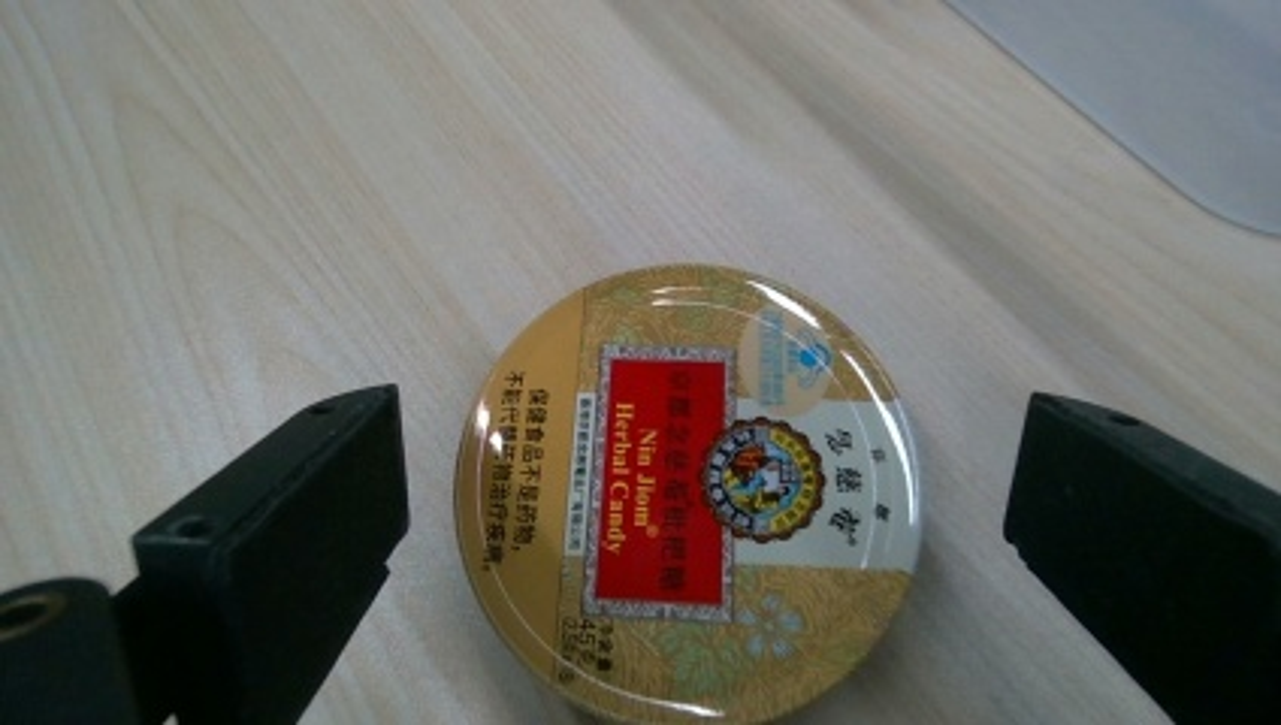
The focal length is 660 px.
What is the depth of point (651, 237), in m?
0.138
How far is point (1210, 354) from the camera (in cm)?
12.3
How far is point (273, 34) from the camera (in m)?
0.162
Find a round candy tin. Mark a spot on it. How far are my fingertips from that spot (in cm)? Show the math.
Where the fingertips would meet: pixel (691, 400), depth ≈ 11.2 cm
Round candy tin: pixel (687, 502), depth ≈ 9.6 cm
Forward = object depth - fingertip depth = 9.6 - 11.2 = -1.6 cm
Right of the fingertips ≈ -0.2 cm
Down from the fingertips ≈ 1.4 cm
Straight-line distance = sqrt(forward^2 + right^2 + down^2) = sqrt((-1.6)^2 + (-0.2)^2 + 1.4^2) = 2.1 cm
